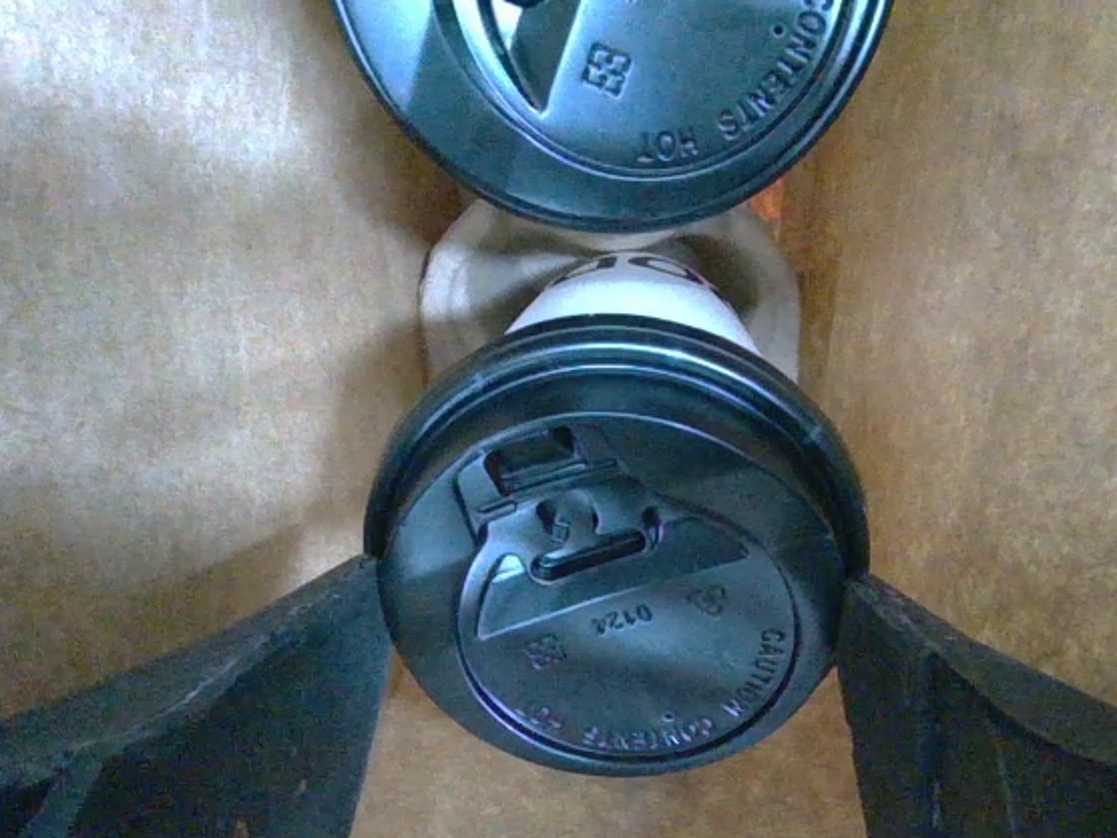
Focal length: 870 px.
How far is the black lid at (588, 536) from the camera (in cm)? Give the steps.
True size ~ 7.6 cm
Edge pixels: (383, 462), (835, 625)
Size in pixels = sqrt((835 - 383)**2 + (625 - 462)**2) = 480 px
Distance = focal length * true size / size in pixels = 870 * 7.6 / 480 = 13.8 cm
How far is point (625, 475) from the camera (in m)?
0.13
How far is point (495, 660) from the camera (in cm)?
14.3
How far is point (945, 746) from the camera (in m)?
0.09
